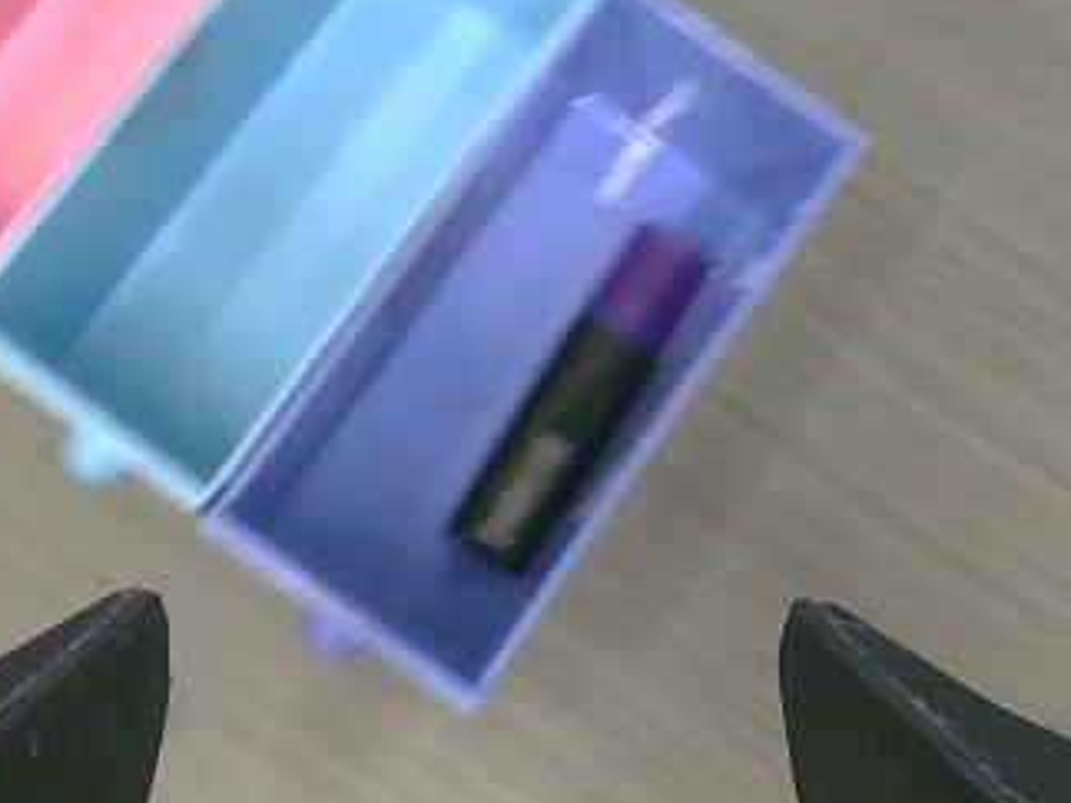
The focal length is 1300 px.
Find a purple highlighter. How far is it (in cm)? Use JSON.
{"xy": [588, 396], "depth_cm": 35.5}
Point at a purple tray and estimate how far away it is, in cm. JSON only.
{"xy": [654, 124], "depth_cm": 36.9}
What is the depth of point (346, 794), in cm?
35.9
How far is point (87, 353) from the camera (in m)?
0.36
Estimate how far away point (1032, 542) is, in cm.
37.5
